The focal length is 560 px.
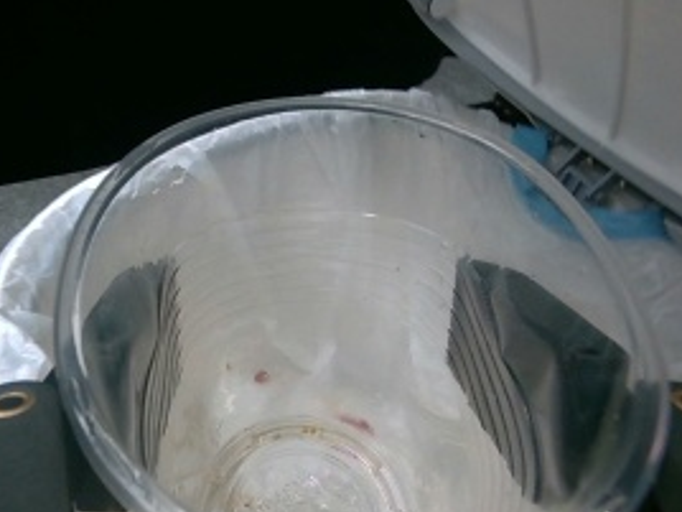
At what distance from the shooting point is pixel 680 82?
0.149 m

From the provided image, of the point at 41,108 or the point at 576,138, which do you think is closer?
the point at 576,138

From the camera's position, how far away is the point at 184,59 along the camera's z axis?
89.1 centimetres

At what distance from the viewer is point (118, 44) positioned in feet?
2.805

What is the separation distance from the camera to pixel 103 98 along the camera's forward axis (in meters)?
0.918

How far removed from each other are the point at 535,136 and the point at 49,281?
17.8 cm

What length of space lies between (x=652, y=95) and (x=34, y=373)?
0.180m

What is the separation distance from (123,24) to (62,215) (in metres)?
0.791

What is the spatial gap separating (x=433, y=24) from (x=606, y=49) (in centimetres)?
7.4

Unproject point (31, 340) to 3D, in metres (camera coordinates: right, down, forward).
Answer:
(-0.083, 0.023, 0.139)

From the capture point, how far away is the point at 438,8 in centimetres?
20.8

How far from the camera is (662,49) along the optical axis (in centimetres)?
14.5

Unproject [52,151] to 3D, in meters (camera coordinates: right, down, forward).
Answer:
(-0.538, -0.196, 0.972)

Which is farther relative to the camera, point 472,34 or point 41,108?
point 41,108

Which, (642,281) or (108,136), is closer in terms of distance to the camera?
(642,281)

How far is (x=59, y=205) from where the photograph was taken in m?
0.171

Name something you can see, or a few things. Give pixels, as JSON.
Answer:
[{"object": "clear plastic cup", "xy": [339, 340]}]

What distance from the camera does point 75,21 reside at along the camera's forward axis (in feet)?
2.686
